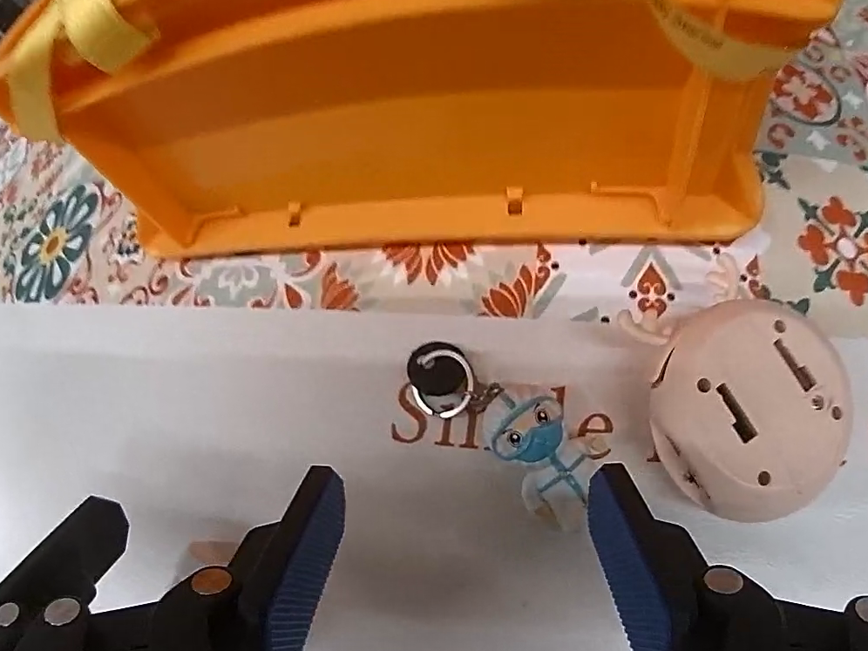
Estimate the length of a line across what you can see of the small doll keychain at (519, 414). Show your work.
Actual size ≈ 2.5 cm
Opposite edges: (488, 449), (543, 389)
Size in pixels = √((543 − 488)² + (449 − 389)²) = 81 px
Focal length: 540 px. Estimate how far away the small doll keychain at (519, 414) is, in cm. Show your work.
Depth = focal length × actual size / size in pixels = 540 × 2.5 / 81 = 16.7 cm
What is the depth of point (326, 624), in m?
0.172
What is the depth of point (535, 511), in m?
0.176
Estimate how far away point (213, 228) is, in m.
0.229
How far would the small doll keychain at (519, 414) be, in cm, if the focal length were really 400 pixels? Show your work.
Depth = focal length × actual size / size in pixels = 400 × 2.5 / 81 = 12.3 cm
